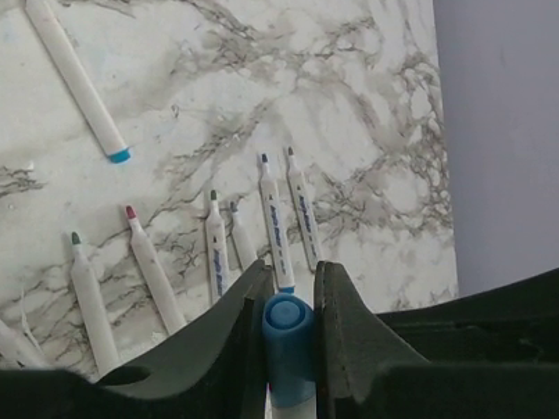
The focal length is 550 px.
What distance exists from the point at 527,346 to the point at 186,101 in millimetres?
271

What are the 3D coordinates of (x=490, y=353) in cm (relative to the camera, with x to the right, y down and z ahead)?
(6.9, 4.7, 17.3)

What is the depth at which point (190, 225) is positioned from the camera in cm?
36.8

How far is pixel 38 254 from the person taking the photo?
28.9 centimetres

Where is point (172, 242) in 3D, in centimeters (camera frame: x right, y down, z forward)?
(-6.8, 2.1, 35.6)

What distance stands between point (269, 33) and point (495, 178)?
1.376ft

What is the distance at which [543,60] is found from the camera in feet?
2.18

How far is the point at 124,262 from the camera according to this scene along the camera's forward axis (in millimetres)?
328

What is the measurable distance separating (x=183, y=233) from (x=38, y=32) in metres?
0.14

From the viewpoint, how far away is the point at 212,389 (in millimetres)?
66

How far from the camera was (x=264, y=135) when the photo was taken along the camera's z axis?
0.43 m

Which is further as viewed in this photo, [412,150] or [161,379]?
[412,150]

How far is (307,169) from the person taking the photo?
1.549ft

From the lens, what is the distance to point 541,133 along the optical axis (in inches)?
26.50

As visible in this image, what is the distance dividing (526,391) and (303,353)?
0.09 m

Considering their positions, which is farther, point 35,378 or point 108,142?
point 108,142

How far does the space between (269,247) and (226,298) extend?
316 millimetres

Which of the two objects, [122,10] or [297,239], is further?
[297,239]

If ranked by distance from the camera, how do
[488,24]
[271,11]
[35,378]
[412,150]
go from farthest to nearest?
[488,24], [412,150], [271,11], [35,378]

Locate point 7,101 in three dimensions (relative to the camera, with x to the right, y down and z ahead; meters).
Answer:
(-0.135, -0.053, 0.279)

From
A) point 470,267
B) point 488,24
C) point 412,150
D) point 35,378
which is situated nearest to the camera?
point 35,378

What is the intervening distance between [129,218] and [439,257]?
465 mm

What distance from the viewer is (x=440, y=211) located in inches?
27.28
